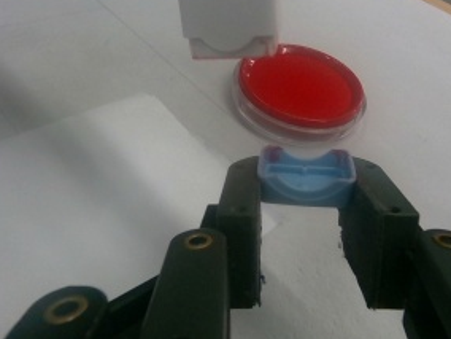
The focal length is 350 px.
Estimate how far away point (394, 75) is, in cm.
25.6
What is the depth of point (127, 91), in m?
0.190
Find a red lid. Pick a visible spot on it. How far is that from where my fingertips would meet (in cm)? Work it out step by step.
Where the fingertips would meet: at (298, 193), depth ≈ 11.2 cm
Red lid: at (300, 86), depth ≈ 20.1 cm
Ahead = object depth - fingertip depth = 20.1 - 11.2 = 8.9 cm
Right of the fingertips ≈ 0.9 cm
Down from the fingertips ≈ -5.5 cm
Straight-line distance = sqrt(ahead^2 + right^2 + down^2) = sqrt(8.9^2 + 0.9^2 + (-5.5)^2) = 10.5 cm
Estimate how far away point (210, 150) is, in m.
0.173
